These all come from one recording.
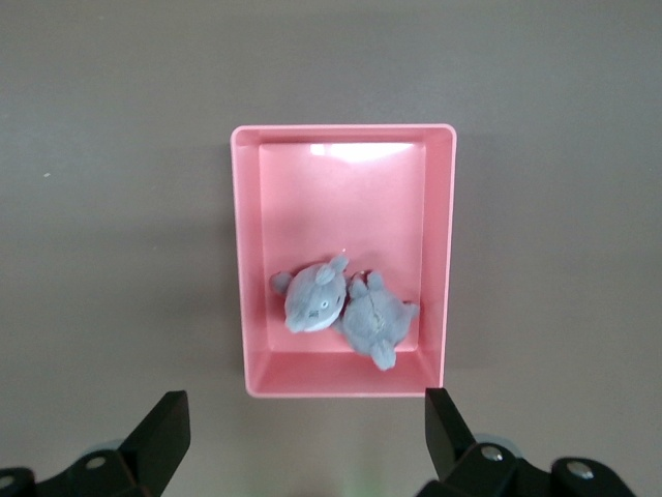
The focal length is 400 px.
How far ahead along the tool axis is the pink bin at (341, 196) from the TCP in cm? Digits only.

38.7

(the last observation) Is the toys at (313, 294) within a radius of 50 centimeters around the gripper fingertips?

Yes

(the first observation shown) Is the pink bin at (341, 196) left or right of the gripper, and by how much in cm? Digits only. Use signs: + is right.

2.6

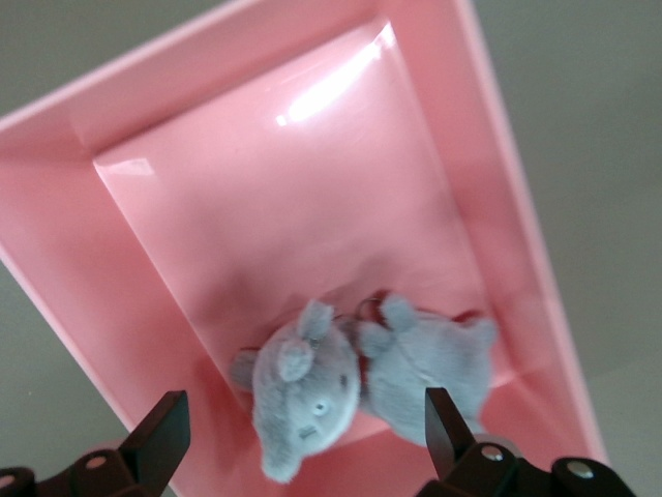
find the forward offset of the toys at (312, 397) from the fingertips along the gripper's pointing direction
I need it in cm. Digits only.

7.2

